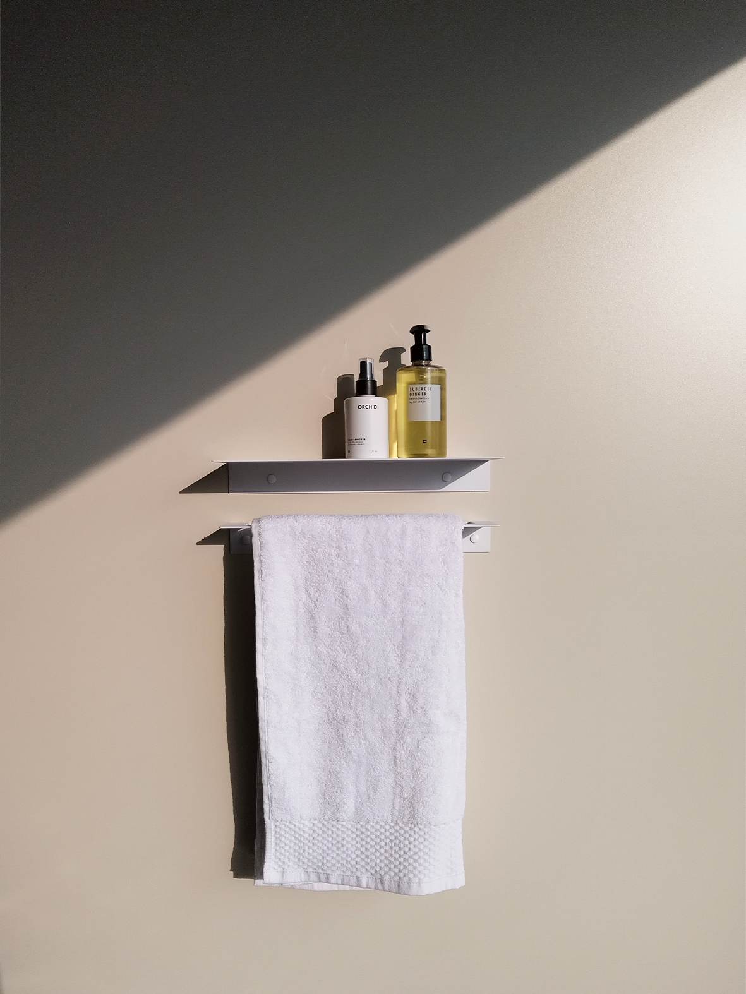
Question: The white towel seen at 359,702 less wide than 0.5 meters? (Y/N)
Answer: Y

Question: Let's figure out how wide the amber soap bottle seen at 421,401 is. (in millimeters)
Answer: 70 millimeters

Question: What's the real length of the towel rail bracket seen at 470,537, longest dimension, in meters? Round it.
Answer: 0.40 meters

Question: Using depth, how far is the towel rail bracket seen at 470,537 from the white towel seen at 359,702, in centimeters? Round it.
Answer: 30 centimeters

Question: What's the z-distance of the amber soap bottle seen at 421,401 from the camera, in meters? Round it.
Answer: 1.30 meters

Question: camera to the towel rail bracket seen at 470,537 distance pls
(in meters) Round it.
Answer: 1.38 meters

